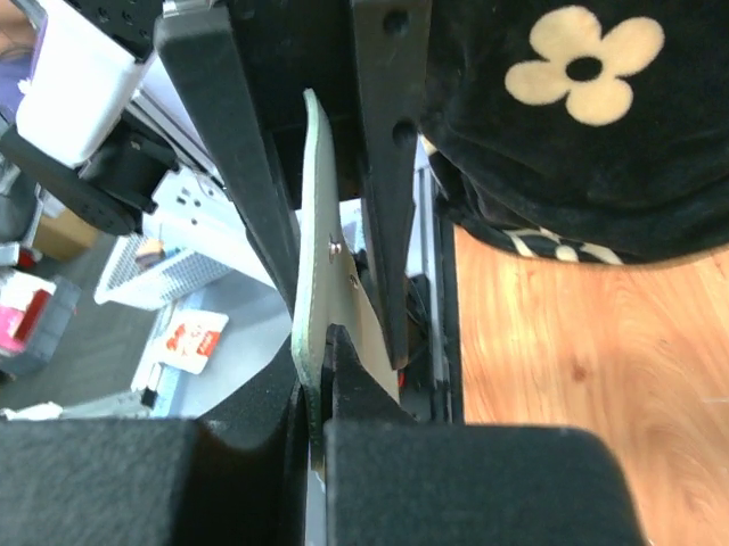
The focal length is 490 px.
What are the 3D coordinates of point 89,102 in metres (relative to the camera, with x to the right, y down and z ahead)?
(-0.182, -0.112, 0.313)

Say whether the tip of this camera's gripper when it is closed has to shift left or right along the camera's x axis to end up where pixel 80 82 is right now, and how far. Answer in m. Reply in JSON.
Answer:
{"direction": "left", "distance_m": 0.166}

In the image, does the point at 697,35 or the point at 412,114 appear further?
the point at 697,35

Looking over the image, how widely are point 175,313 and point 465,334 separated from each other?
0.591m

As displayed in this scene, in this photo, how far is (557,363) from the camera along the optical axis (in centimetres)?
48.3

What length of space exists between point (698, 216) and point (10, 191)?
2.244 ft

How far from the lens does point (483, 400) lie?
501mm

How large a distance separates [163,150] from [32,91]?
12.5 cm

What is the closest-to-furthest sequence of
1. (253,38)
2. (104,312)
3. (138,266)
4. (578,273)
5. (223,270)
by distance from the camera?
(253,38)
(578,273)
(223,270)
(138,266)
(104,312)

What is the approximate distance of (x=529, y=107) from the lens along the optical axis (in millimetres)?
420

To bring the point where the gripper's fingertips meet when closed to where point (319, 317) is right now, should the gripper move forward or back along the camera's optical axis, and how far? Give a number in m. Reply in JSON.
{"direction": "back", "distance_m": 0.030}

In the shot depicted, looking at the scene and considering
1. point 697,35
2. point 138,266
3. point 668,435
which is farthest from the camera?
point 138,266

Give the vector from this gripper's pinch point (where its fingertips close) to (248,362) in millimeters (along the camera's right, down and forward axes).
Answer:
(-160, 114, 575)

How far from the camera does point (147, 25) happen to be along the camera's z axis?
0.233 metres

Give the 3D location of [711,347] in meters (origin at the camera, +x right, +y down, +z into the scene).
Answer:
(0.291, 0.063, 0.421)

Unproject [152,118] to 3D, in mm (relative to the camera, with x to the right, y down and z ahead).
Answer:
(-305, -221, 686)

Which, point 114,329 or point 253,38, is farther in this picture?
point 114,329

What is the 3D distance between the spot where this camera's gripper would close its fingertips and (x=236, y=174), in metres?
0.057

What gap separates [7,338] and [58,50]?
11.550ft

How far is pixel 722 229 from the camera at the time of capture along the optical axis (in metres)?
0.450

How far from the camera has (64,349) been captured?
307.9 cm

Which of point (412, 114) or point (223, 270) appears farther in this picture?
point (223, 270)

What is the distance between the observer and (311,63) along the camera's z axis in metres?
0.150

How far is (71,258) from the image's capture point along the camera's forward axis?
3.978m

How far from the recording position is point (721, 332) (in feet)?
1.389

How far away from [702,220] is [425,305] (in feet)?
0.953

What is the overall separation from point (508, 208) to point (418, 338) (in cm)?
17.7
